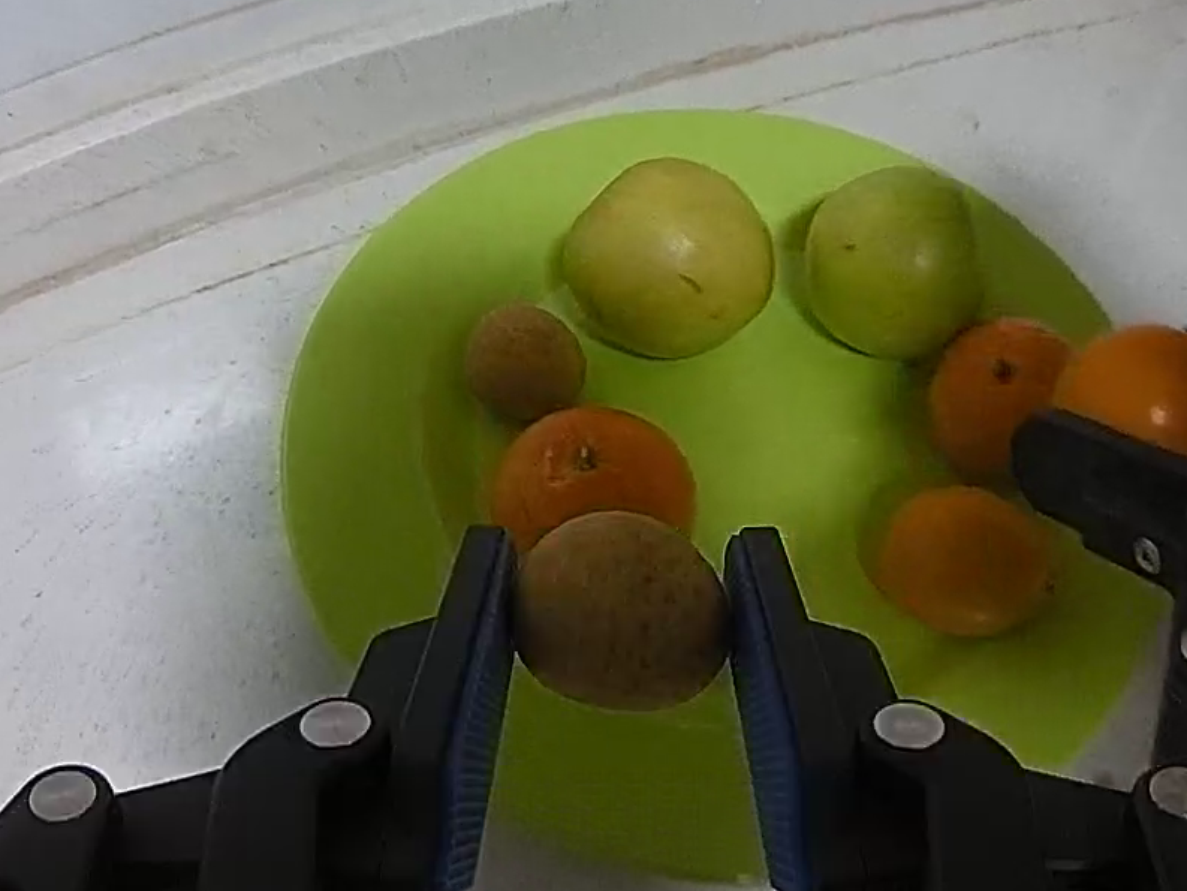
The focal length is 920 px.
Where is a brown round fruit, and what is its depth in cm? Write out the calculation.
Pixel: (617, 611)
Endpoints: (621, 512), (621, 709)
Span in the image = 709 − 512 = 197 px
Actual span ≈ 2.3 cm
Distance from the camera = focal length × actual span ÷ span in the image = 920 × 2.3 ÷ 197 = 10.7 cm
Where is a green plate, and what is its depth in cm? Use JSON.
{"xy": [800, 436], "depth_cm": 22.8}
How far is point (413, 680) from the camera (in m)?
0.083
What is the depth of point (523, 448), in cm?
18.5
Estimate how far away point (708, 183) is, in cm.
22.1
